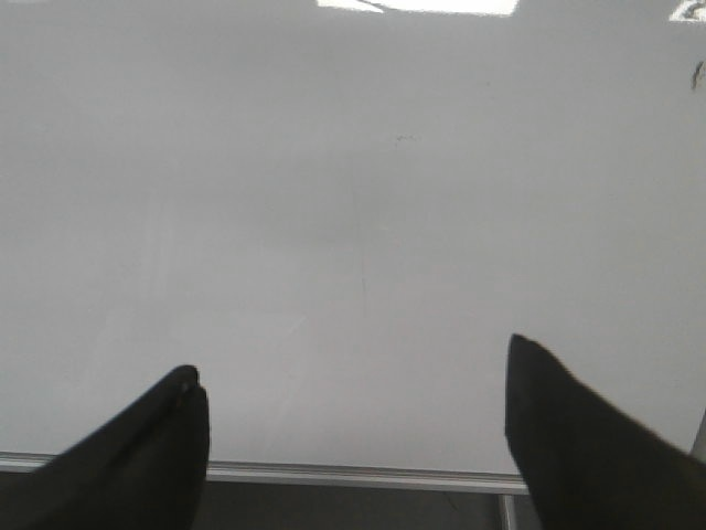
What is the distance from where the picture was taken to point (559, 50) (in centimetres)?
29.0

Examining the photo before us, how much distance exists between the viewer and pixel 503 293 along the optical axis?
347 mm

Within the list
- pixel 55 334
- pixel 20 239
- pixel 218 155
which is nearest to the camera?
pixel 218 155

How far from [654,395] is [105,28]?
0.411 meters

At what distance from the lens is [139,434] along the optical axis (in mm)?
85

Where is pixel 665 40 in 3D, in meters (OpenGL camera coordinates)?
(0.165, 0.111, -0.286)

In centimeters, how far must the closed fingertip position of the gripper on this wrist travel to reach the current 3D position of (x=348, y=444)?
30.1

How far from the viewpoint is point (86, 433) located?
40.1 cm

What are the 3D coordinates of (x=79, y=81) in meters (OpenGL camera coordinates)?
(-0.150, 0.095, -0.306)

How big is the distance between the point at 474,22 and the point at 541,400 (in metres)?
0.240

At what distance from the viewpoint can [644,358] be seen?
14.23 inches

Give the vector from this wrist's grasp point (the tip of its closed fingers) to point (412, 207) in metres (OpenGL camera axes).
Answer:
(0.035, 0.059, -0.211)

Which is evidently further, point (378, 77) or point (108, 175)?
point (108, 175)

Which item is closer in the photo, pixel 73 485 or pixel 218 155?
pixel 73 485

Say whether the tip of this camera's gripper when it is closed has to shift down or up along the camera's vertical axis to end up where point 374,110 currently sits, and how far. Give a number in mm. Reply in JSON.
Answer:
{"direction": "up", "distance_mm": 111}

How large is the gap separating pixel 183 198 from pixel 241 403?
0.502 feet

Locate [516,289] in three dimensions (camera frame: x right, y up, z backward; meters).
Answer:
(0.106, -0.024, -0.345)

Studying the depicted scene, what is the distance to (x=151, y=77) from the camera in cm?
30.4

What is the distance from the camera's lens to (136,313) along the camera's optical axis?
36.1 centimetres

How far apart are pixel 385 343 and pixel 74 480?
300 mm

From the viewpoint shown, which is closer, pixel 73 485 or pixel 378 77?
pixel 73 485

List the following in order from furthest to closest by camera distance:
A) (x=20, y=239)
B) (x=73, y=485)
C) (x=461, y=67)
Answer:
(x=20, y=239), (x=461, y=67), (x=73, y=485)

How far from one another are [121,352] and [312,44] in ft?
0.784

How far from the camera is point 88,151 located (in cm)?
32.1

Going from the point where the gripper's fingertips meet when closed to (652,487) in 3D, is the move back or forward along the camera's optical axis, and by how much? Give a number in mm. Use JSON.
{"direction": "back", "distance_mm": 49}

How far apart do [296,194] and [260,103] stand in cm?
5.6

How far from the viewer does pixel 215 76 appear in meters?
0.302
